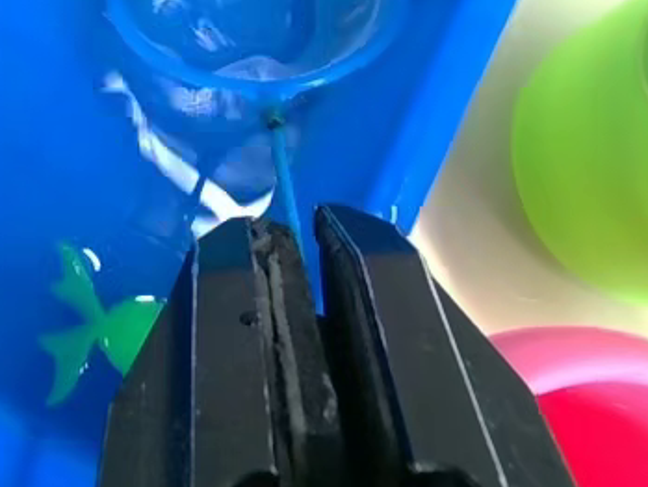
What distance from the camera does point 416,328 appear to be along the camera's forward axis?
69 millimetres

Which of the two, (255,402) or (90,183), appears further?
(90,183)

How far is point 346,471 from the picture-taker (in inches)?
2.61

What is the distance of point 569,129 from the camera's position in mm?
200

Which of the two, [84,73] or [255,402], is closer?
[255,402]

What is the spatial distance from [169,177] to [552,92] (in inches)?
4.40

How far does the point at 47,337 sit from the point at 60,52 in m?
0.072

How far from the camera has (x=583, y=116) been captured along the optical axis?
19.3 centimetres

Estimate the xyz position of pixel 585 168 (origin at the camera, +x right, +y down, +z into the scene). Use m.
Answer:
(0.067, -0.020, 0.194)

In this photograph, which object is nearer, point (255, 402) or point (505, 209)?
point (255, 402)

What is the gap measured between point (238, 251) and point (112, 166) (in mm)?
113

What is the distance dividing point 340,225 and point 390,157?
6.3 cm

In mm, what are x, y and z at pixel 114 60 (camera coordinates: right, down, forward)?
(-55, -48, 183)

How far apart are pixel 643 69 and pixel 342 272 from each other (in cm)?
12.2

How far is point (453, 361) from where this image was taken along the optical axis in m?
0.067

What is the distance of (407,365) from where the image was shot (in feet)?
0.213

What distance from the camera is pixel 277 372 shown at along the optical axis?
0.066m

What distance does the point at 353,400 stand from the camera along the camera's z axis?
68 mm

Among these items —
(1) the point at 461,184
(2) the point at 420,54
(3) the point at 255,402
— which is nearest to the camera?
(3) the point at 255,402

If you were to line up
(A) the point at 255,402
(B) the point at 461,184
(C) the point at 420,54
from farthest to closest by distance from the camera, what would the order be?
1. (B) the point at 461,184
2. (C) the point at 420,54
3. (A) the point at 255,402

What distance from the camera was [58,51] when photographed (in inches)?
7.07

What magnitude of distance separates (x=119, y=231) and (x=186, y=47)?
0.051 metres

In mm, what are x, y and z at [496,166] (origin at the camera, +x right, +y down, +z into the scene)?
(54, -25, 234)
